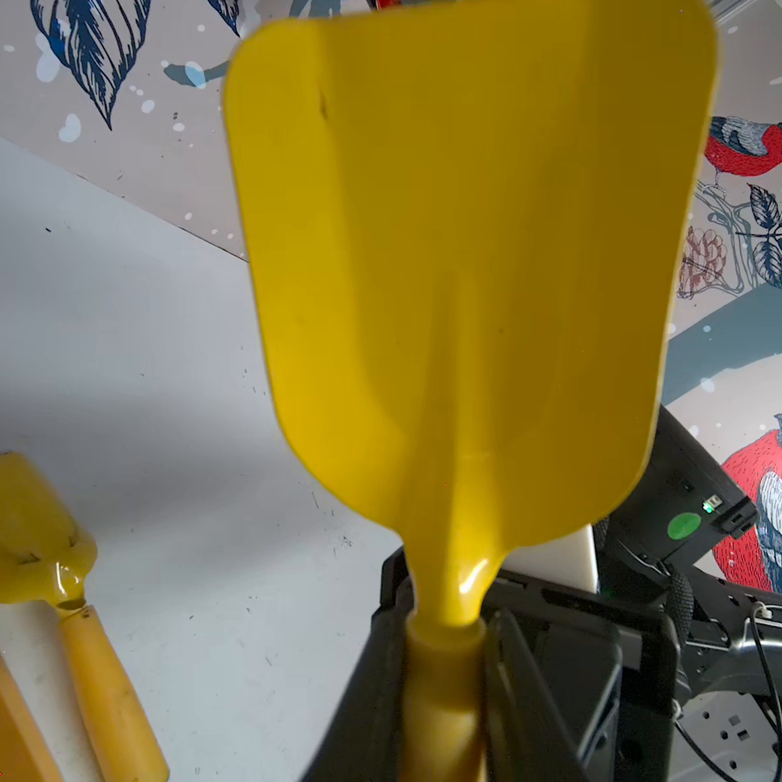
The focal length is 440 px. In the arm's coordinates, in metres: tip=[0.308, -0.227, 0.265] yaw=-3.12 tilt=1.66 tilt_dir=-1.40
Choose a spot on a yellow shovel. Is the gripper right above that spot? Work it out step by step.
Yellow shovel: pixel (25, 555)
Spot straight below the gripper: left of the image
Error right in the image: about -0.060 m (measured in the arm's xy plane; from this camera angle, the point appears right of the landing spot)
Error up in the image: about 0.115 m
Image right, in the arm's axes = (cos(yaw), sin(yaw)) = (cos(-3.12), sin(-3.12)) = (-1.000, -0.022)
Image up, in the arm's axes = (-sin(yaw), cos(yaw)) = (0.022, -1.000)
Move = error right * image right + error up * image up = -0.060 * (-1.000, -0.022) + 0.115 * (0.022, -1.000) = (0.063, -0.114) m
Target = tip + move = (0.308, -0.227) + (0.063, -0.114) = (0.371, -0.341) m
Length of the move = sqrt(0.063^2 + (-0.114)^2) = 0.130 m
Lined up (within 0.02 m)? 0.130 >= 0.02, so no
